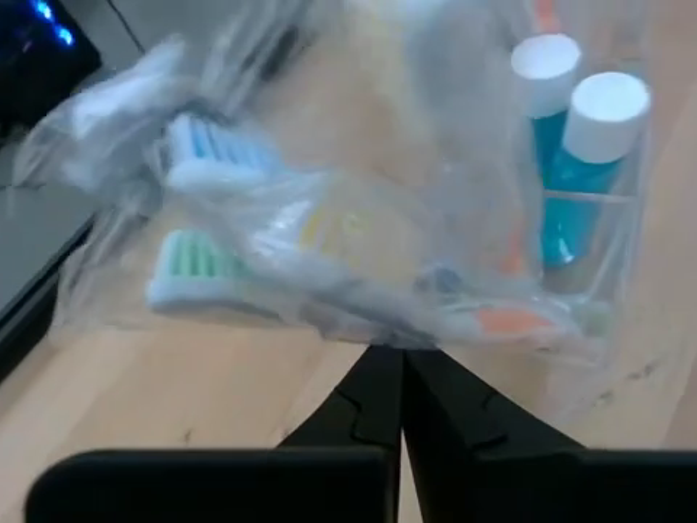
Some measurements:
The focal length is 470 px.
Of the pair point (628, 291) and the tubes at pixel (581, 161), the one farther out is point (628, 291).
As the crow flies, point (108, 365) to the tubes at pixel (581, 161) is 25.2 centimetres.
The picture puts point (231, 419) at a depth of 22.6 centimetres.
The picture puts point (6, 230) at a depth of 171.0 centimetres.
